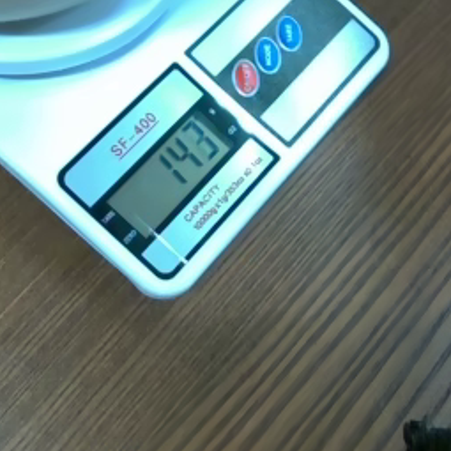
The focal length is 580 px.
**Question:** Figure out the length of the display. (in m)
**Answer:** 0.049 metres

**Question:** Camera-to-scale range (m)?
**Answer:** 0.218 metres

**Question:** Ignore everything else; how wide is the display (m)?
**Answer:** 0.020 metres

